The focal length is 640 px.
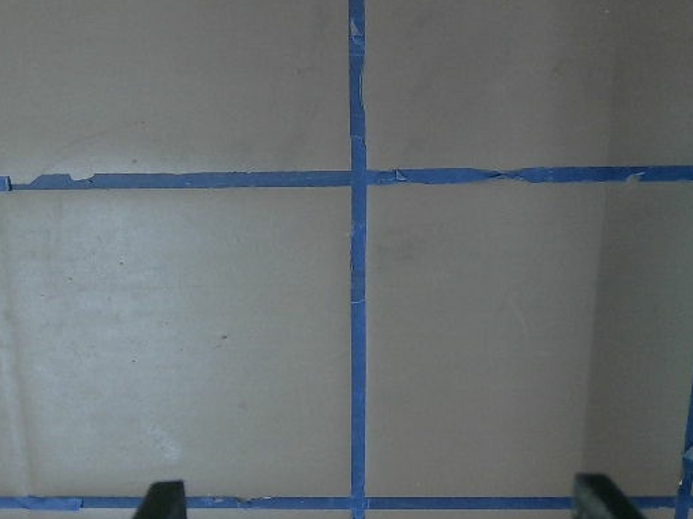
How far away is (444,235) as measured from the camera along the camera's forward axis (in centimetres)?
42.5

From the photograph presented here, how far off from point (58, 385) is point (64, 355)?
0.079 ft

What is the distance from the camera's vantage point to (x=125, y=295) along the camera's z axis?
0.434m

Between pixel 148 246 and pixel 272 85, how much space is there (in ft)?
0.446

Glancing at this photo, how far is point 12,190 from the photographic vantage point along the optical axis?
418 mm

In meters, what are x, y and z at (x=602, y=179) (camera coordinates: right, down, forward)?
(0.165, -0.052, 0.417)

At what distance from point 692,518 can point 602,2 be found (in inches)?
14.56

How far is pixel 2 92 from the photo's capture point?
404 millimetres

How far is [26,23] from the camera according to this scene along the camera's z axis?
394mm

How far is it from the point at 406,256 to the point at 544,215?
94 millimetres

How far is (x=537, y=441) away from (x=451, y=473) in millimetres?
66

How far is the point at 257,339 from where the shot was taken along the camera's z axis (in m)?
0.441

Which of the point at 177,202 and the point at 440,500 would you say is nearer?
the point at 177,202

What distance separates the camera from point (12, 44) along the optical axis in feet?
1.303

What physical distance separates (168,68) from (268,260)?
0.138 meters

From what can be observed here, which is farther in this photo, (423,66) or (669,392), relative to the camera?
(669,392)

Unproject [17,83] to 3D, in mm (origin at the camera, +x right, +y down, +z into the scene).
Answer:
(-212, -113, 403)

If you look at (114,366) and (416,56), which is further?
(114,366)

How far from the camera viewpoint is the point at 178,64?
40.0 cm

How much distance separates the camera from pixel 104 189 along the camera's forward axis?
41.8 cm

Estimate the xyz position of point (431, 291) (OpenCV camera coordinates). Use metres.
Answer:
(0.057, 0.022, 0.434)
